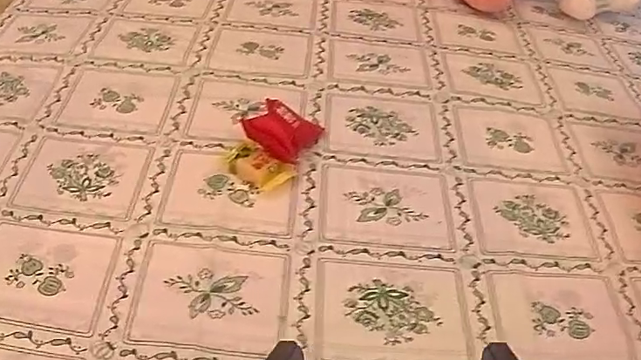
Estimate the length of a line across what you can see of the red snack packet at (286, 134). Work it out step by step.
Physical size ≈ 4.0 cm
Endpoints: (259, 113), (305, 148)
Size in the image = sqrt((305 - 259)^2 + (148 - 113)^2) = 58 px
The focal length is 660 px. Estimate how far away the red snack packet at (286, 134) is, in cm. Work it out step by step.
Depth = focal length * physical size / size in the image = 660 * 4.0 / 58 = 45.5 cm
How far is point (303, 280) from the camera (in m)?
0.369
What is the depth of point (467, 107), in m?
0.532
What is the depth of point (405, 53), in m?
0.580
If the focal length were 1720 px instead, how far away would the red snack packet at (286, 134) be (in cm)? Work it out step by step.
Depth = focal length * physical size / size in the image = 1720 * 4.0 / 58 = 118.6 cm
